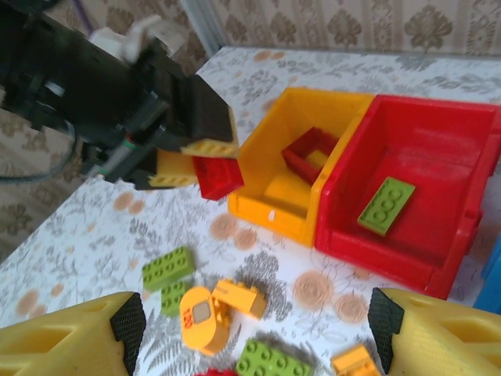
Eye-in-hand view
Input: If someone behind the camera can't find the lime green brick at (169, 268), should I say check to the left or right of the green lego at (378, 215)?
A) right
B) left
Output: B)
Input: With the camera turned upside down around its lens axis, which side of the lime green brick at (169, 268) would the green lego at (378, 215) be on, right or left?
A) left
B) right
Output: A)
